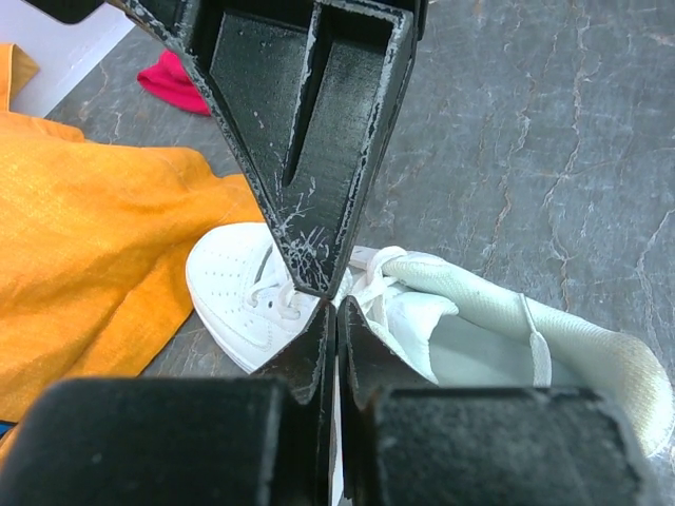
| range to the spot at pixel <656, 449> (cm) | 13.4 |
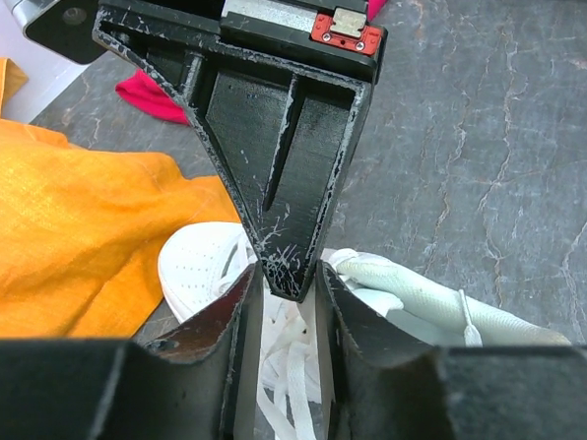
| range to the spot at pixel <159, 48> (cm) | 13.7 |
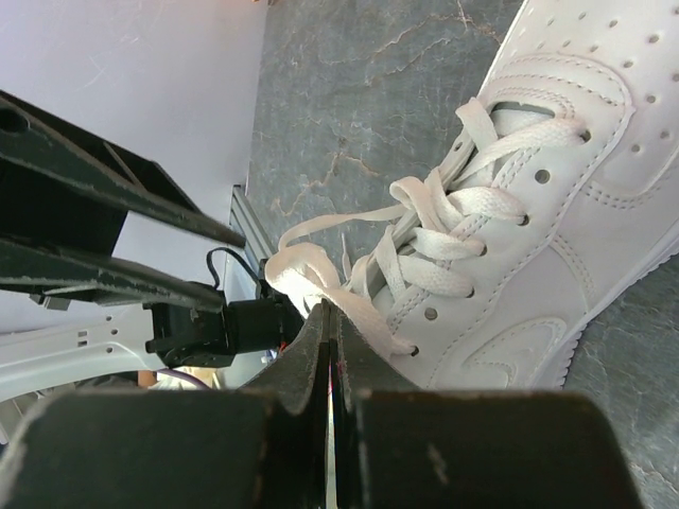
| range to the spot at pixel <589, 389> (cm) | 18.1 |
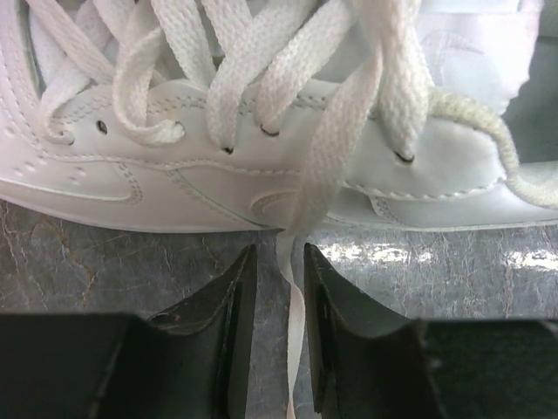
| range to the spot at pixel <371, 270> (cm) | 17.5 |
